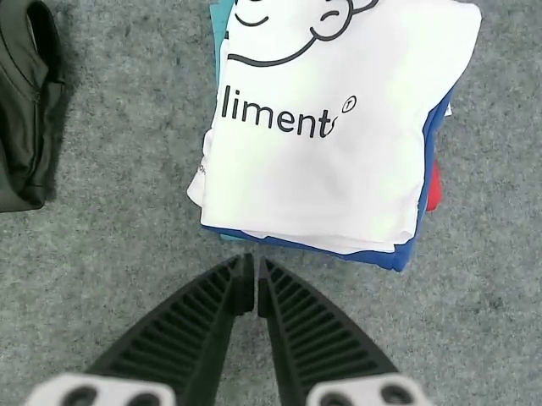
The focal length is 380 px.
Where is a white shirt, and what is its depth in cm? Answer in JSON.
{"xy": [339, 127], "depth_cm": 22.9}
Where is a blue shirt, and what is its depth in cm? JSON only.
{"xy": [429, 139], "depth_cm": 23.6}
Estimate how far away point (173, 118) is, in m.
0.273
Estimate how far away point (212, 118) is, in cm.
27.7
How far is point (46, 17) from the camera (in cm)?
25.1
